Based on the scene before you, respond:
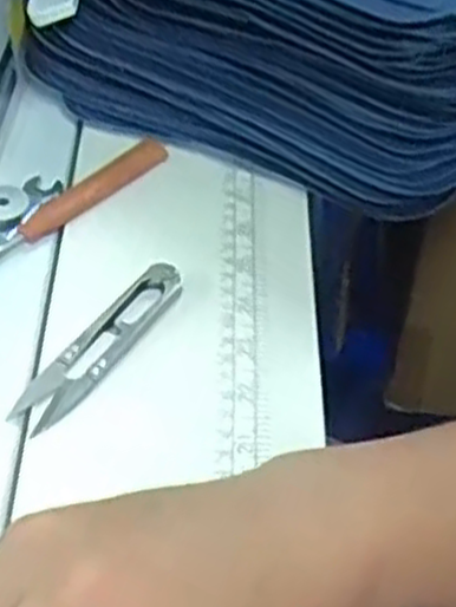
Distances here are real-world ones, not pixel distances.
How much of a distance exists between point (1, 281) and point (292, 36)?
18.7 centimetres

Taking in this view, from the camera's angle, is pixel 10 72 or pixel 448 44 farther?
pixel 10 72

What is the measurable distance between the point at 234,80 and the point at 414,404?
32.3cm

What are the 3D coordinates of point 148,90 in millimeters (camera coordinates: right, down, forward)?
(-44, -118, 523)

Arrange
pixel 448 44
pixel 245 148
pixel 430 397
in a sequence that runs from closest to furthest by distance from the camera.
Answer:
pixel 448 44 < pixel 245 148 < pixel 430 397

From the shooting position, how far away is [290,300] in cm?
44.4

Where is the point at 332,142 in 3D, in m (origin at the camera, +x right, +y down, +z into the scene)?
(0.053, -0.082, 0.477)

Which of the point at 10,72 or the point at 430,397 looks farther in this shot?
the point at 430,397

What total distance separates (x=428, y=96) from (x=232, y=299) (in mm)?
136

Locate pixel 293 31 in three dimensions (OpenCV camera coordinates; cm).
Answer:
(3.3, -13.5, 46.6)

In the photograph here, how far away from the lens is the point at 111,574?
0.191 m

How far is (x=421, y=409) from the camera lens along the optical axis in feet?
2.367

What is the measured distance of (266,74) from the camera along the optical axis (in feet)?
1.621

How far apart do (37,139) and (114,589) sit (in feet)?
1.254

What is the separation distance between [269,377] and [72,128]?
0.211 metres

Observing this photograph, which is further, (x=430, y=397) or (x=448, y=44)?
(x=430, y=397)

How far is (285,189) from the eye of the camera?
1.655ft

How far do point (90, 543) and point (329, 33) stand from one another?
320 mm

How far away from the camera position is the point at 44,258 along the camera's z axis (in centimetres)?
46.7

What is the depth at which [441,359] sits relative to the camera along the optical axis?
2.235ft

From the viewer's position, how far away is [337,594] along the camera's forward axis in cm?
23.1

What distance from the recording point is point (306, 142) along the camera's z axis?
483 mm

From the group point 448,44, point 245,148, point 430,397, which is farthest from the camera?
point 430,397
